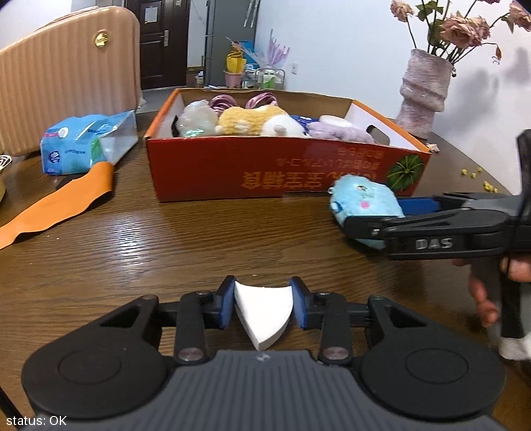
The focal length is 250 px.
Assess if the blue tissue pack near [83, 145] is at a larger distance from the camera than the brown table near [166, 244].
yes
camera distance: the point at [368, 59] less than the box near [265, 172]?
no
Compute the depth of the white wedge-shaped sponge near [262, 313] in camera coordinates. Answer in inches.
approx. 5.2 in
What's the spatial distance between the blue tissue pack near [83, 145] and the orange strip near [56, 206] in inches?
approx. 3.4 in
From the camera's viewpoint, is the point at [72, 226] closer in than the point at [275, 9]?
yes
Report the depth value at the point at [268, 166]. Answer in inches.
approx. 9.0 in
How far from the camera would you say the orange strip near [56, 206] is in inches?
approx. 8.2 in
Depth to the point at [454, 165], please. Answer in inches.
approx. 17.8 in
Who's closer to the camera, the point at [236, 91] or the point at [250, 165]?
the point at [250, 165]
